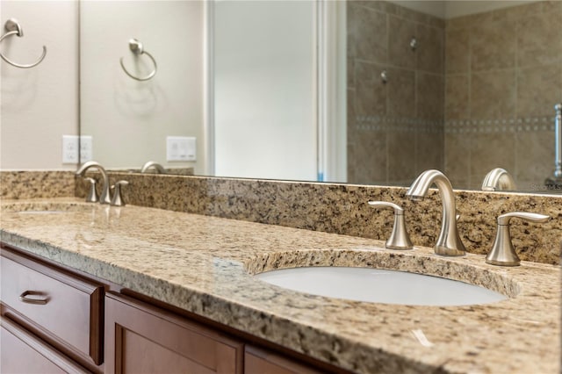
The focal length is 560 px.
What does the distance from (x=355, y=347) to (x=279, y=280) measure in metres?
0.47

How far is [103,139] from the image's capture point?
2.30m

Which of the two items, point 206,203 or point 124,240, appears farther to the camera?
point 206,203

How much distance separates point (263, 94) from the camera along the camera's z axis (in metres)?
1.54

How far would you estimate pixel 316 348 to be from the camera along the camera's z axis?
592 millimetres

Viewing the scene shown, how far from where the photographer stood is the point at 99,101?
2.29m

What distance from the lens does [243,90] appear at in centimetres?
164

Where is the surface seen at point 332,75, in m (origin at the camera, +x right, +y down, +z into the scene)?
(0.12, -0.27, 1.33)

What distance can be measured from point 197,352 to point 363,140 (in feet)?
2.10

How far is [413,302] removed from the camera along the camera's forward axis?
0.97m

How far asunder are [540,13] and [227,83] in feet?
3.16

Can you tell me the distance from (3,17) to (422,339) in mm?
2106

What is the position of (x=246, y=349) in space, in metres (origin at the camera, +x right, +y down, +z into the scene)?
(-0.04, 0.20, 0.70)

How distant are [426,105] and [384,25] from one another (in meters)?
0.23

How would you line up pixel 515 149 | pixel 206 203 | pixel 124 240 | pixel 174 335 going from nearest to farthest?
pixel 174 335
pixel 515 149
pixel 124 240
pixel 206 203

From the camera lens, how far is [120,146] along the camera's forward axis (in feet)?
7.38

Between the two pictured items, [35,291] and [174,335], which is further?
[35,291]

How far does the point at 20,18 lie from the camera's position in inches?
84.7

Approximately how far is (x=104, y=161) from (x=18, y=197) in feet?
1.14

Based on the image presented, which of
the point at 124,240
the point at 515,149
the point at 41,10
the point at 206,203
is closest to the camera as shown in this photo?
the point at 515,149

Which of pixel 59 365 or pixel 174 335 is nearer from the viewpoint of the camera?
pixel 174 335

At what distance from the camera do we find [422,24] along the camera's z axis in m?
1.13

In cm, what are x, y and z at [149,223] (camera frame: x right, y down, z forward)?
(-35, 10, 151)
